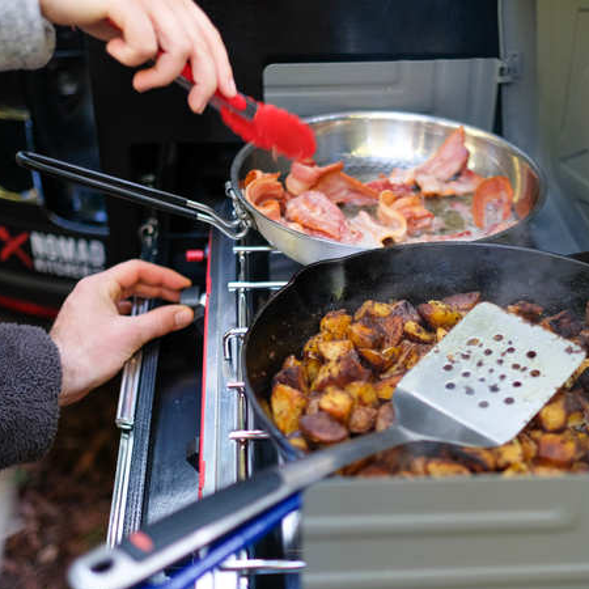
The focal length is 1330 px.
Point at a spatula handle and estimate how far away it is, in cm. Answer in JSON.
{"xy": [212, 517], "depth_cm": 68.7}
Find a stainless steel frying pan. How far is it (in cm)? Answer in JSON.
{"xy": [334, 143], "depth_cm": 117.6}
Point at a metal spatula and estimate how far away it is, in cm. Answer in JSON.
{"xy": [423, 405], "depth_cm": 81.8}
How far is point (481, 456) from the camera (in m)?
0.788
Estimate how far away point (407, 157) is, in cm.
119.2
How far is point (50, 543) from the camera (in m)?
1.508
